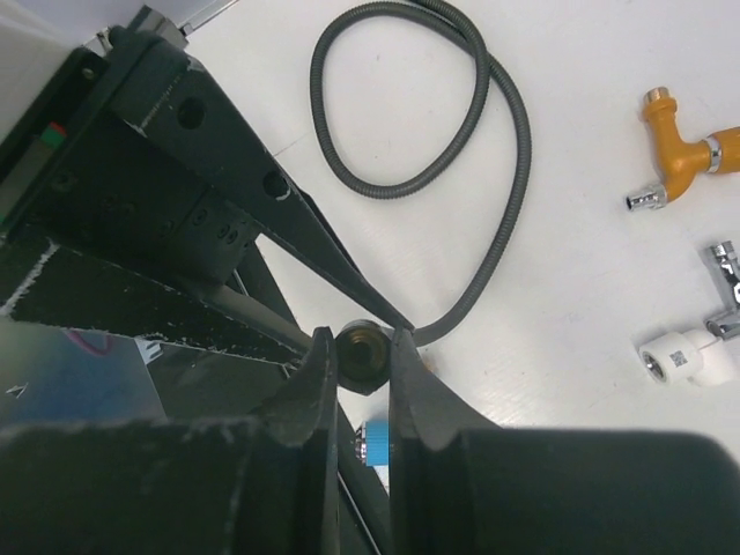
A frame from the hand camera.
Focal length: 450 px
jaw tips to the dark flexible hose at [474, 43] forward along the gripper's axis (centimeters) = 39.2
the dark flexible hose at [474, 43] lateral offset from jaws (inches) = 4.1 right
